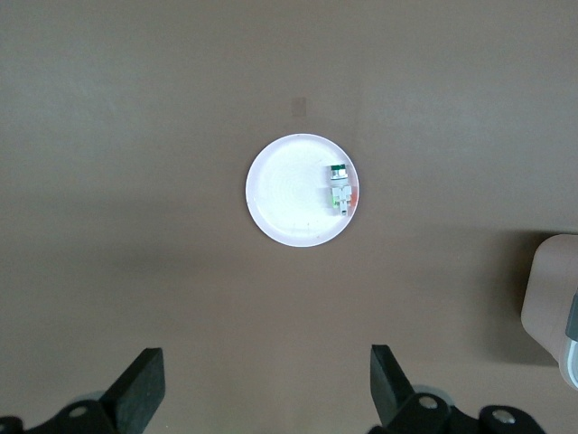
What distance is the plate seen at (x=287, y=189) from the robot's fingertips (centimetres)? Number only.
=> 43.4
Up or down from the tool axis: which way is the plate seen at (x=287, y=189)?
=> up
